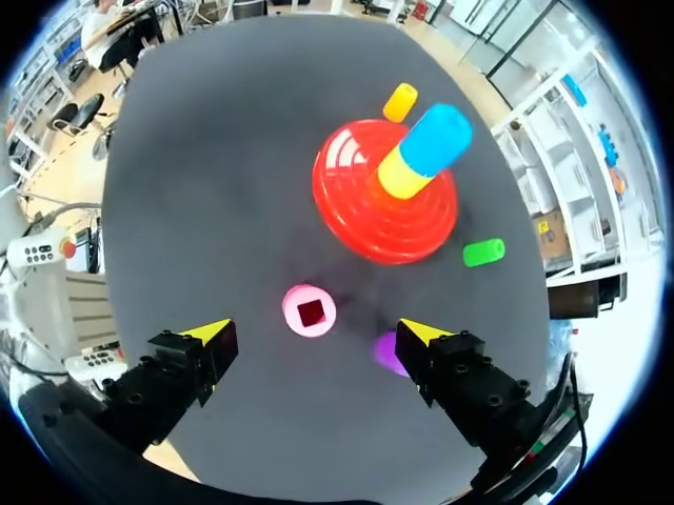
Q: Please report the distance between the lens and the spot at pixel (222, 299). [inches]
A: 7.4 inches
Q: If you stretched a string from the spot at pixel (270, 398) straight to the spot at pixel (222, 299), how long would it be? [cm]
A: 10.8 centimetres
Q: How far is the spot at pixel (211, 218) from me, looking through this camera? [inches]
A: 7.9 inches
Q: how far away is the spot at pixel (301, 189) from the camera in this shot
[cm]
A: 22.1 centimetres
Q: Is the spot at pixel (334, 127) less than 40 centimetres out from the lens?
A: Yes
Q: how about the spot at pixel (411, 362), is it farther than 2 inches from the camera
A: Yes
